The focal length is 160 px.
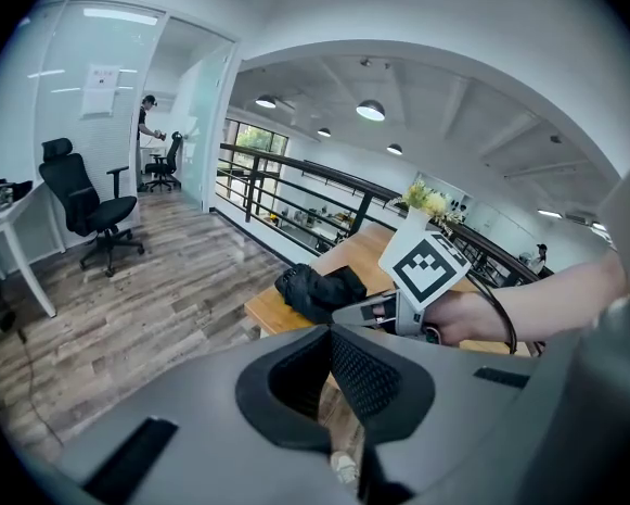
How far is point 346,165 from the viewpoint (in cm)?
708.9

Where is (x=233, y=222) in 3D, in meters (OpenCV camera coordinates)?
(-1.089, -0.400, 2.052)

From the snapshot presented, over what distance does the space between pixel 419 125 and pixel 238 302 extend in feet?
23.611

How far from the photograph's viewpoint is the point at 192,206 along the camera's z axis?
2193 millimetres

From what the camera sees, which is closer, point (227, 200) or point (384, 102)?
point (227, 200)

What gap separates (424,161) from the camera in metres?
5.159

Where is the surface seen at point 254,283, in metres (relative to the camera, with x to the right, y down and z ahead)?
(-0.535, 0.278, 1.391)

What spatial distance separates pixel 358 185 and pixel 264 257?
118.6cm

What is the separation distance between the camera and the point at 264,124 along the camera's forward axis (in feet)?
15.785

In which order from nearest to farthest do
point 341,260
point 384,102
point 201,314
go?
1. point 341,260
2. point 201,314
3. point 384,102

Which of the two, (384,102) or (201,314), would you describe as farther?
(384,102)

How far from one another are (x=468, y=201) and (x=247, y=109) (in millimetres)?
9658

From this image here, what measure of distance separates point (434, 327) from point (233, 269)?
1578 mm

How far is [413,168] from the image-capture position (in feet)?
18.799

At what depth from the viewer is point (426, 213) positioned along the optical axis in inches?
17.11

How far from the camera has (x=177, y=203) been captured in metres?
2.145

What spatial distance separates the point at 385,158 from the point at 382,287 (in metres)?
7.585

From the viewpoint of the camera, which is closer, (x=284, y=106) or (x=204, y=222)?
(x=204, y=222)

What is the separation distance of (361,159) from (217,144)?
6588 mm

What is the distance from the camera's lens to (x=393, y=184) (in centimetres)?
639.8

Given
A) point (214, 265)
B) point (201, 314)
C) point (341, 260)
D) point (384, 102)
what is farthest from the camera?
point (384, 102)

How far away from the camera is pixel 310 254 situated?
1.767m

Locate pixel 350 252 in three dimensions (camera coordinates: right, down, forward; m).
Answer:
(0.139, 0.000, 0.625)
